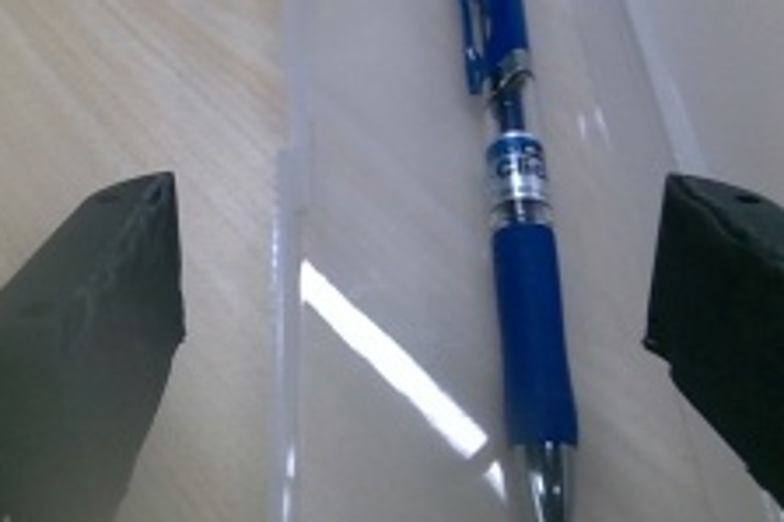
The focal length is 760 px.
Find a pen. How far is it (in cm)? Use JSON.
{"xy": [540, 425], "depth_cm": 11.9}
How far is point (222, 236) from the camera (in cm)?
15.3
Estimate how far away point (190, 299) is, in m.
0.146
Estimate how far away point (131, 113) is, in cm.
17.2
